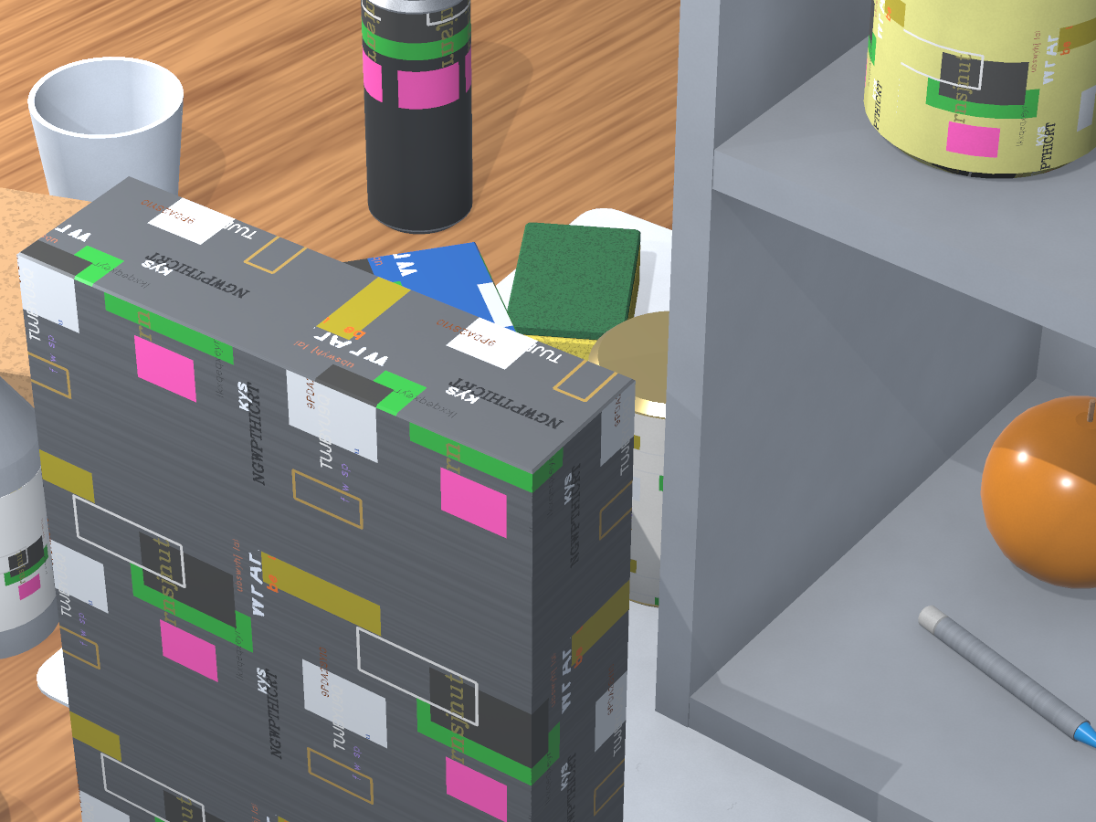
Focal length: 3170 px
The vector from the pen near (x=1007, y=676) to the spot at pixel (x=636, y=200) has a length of 1.4 ft.
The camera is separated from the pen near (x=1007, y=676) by 4.2 ft.
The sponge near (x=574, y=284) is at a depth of 4.9 ft.
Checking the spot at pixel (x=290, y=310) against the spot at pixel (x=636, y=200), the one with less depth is the spot at pixel (x=290, y=310).
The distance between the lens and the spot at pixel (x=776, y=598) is 4.3 ft.
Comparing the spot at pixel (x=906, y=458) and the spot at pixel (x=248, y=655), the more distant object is the spot at pixel (x=906, y=458).
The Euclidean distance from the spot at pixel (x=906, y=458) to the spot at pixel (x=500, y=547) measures 1.5 ft.
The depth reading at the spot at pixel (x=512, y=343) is 3.2 ft.
